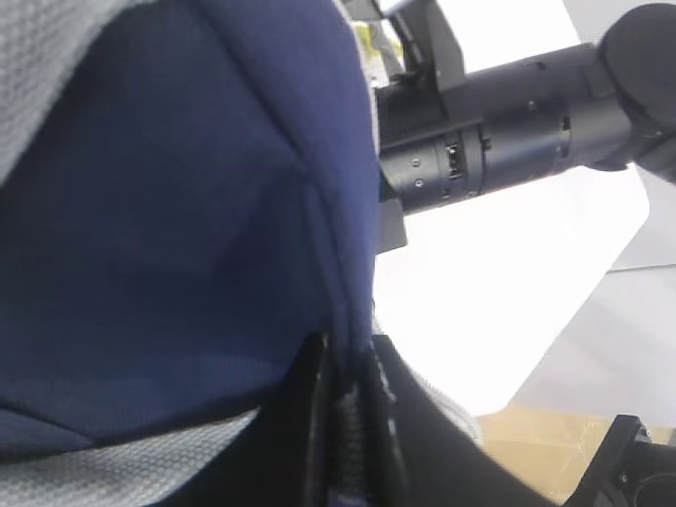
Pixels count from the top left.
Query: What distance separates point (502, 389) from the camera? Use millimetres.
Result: Its depth is about 468 mm.
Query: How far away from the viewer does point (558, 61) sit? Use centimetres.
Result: Its depth is about 23.6 cm.
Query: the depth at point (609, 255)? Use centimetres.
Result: 59.9 cm.
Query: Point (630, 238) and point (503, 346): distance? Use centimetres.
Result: I get 27.1 cm.
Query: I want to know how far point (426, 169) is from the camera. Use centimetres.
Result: 23.2 cm or so.
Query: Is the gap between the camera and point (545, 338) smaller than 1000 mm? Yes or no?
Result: Yes
